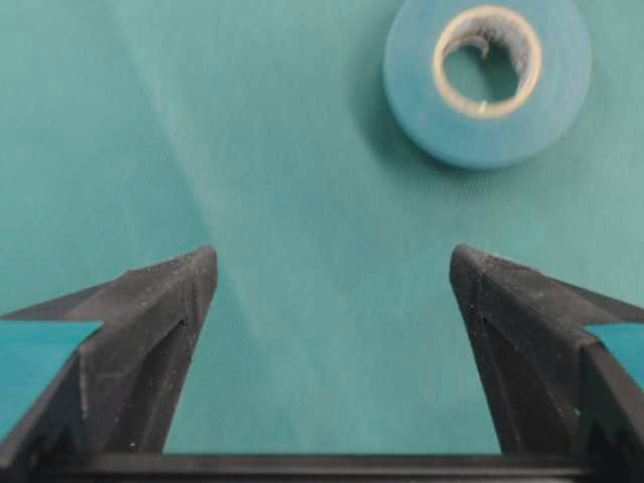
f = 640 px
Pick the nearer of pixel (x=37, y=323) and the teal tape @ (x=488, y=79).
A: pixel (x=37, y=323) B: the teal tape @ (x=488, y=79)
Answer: A
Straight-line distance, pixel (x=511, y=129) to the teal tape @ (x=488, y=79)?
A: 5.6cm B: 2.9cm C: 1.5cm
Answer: B
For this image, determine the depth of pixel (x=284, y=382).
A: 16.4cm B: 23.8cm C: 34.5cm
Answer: B
